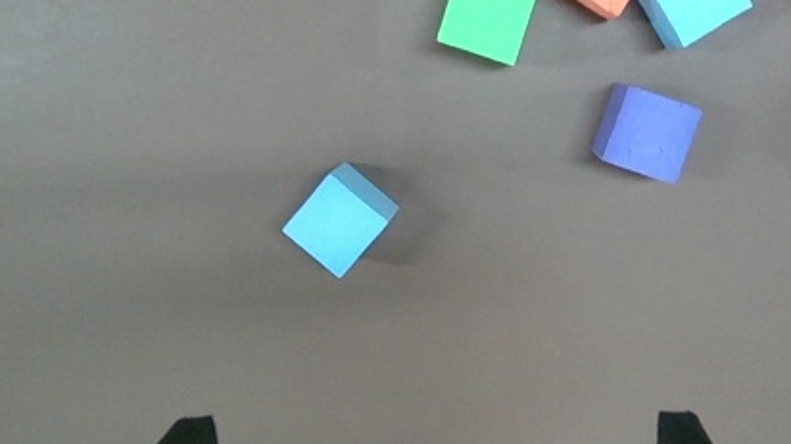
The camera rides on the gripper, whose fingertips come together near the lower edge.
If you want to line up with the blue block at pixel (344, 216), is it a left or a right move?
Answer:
left
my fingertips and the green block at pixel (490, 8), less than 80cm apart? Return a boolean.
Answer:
true
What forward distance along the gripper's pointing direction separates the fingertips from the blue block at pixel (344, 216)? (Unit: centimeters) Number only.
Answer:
40
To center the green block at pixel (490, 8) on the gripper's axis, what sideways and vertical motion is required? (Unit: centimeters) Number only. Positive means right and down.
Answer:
(2, -12)
